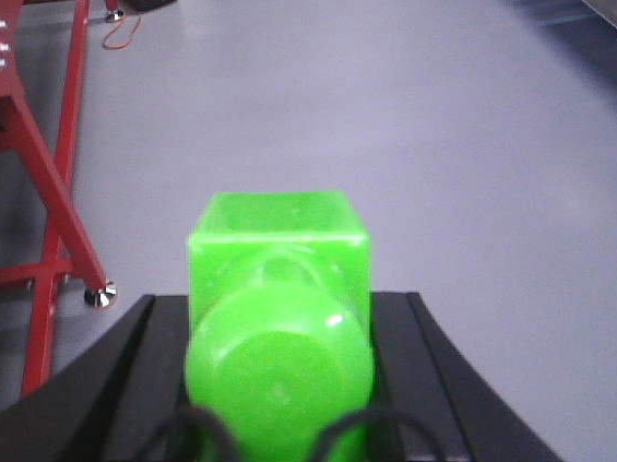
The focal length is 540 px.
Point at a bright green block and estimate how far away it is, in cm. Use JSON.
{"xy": [280, 360], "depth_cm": 8.1}
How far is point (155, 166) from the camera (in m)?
1.662
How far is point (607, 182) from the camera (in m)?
1.567
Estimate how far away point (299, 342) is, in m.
0.082
